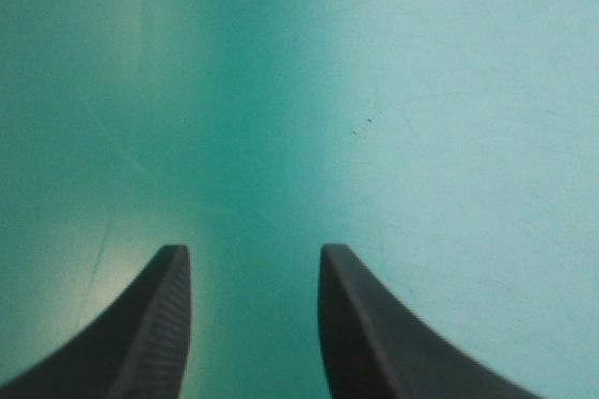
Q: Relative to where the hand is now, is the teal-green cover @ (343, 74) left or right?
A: right
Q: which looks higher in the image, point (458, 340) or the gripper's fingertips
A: the gripper's fingertips
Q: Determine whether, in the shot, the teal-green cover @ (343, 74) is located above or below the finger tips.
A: above
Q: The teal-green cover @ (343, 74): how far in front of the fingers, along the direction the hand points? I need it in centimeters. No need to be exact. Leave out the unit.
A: 27
